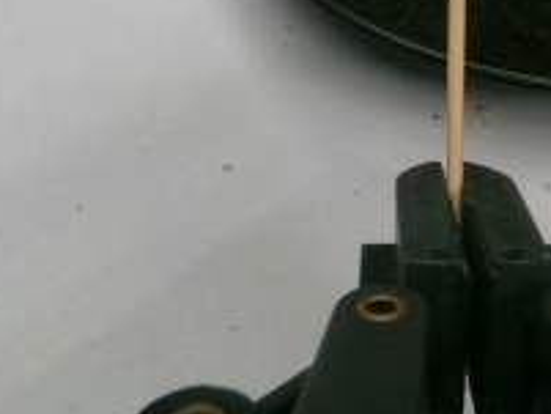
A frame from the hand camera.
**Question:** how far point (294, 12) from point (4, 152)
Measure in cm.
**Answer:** 8.9cm

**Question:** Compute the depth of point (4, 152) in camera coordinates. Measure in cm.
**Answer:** 16.8cm

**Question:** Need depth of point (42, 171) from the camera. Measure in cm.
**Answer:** 16.4cm

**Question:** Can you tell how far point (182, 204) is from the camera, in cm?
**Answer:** 15.5cm

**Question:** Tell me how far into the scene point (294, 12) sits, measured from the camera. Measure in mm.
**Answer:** 182mm

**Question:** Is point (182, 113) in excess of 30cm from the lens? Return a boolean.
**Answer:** False

